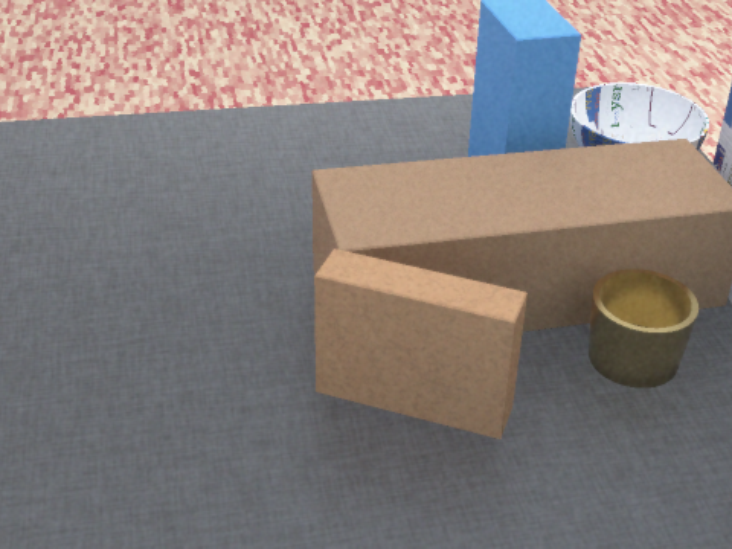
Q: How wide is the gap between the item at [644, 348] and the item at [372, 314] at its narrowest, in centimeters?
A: 4.9
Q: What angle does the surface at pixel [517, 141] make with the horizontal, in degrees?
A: 90
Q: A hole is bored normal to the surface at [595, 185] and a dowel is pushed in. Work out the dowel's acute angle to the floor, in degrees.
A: 90
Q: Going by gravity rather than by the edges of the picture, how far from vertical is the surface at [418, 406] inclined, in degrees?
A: 0
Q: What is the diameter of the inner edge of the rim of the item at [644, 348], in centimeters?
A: 4.4
